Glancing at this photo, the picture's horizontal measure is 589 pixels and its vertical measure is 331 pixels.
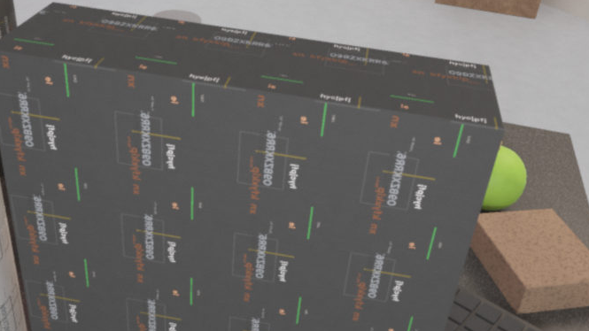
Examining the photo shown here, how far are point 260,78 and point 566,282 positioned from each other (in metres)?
0.394

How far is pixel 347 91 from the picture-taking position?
253 millimetres

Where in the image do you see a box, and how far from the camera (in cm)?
[538, 261], 56.4 cm

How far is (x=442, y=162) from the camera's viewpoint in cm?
25.0

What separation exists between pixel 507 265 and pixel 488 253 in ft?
0.103

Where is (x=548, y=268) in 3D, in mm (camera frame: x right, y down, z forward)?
(213, 86, 557)

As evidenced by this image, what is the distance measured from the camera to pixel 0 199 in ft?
1.126

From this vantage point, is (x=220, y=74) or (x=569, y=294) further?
(x=569, y=294)

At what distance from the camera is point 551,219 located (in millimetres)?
619

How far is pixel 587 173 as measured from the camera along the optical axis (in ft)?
6.713

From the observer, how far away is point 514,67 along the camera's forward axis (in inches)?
106.21

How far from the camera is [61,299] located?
322 mm

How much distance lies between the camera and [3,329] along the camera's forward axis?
36.5 cm

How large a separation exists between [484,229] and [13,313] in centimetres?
39.7

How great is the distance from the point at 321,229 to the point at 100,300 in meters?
0.119

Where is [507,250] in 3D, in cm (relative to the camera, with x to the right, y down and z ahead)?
(18.3, 7.4, 57.2)
